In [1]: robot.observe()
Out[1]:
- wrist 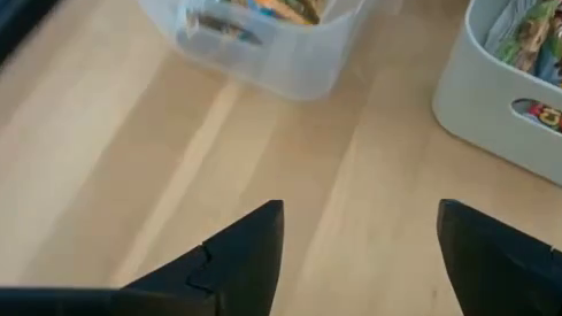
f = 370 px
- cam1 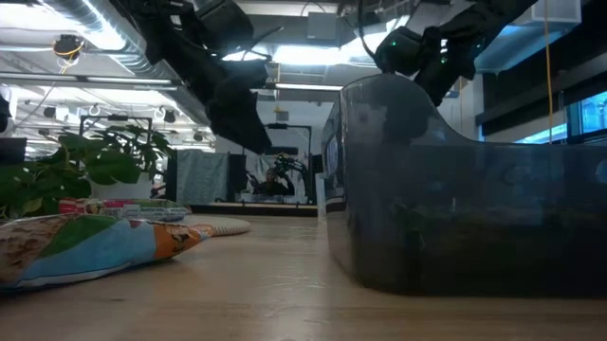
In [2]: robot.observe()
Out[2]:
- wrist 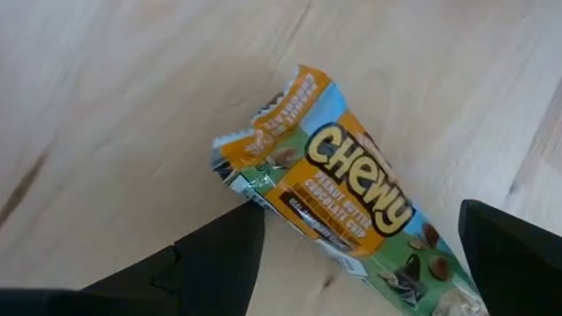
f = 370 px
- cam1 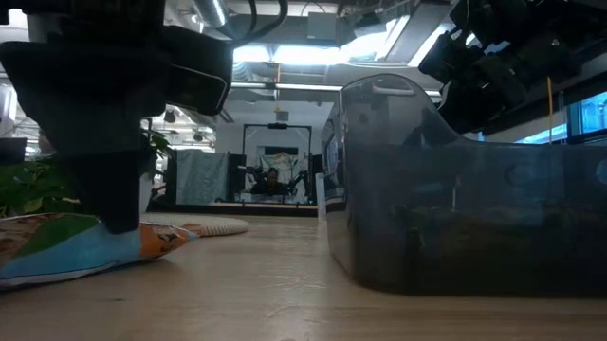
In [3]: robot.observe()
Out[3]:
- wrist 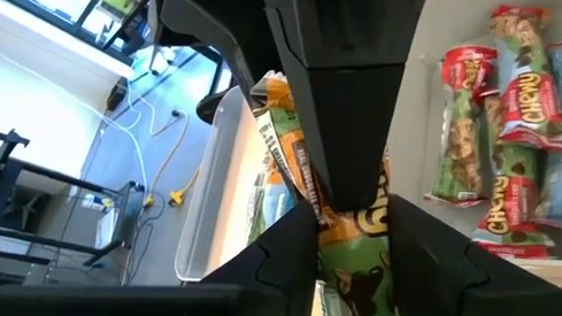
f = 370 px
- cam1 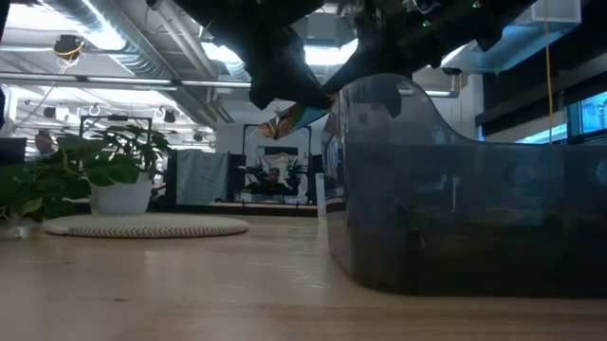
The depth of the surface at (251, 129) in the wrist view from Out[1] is 24 cm.
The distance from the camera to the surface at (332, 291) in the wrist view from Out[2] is 11 cm.
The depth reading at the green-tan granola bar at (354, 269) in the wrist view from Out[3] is 9 cm.
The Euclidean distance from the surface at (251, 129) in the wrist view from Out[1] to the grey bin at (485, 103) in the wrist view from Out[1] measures 14 cm.
